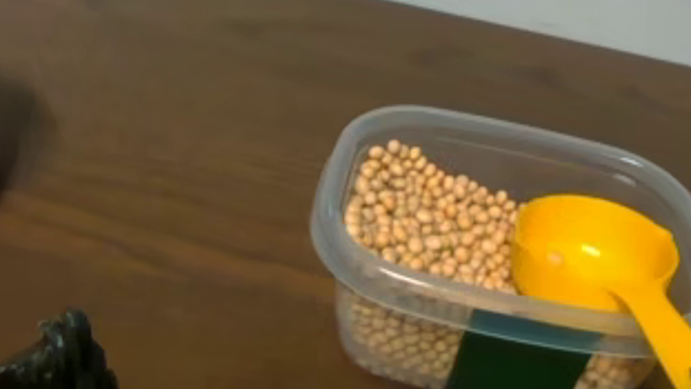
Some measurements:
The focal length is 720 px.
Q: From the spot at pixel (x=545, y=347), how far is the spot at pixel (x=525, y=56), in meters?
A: roughly 0.351 m
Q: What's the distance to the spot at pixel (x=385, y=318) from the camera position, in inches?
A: roughly 10.6 in
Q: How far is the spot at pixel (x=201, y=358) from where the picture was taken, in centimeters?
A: roughly 30.0 cm
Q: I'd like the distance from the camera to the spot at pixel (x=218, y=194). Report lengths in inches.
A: roughly 14.9 in
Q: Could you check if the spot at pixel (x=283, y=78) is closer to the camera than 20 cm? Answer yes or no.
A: no
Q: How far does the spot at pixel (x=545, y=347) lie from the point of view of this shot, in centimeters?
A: roughly 25.5 cm
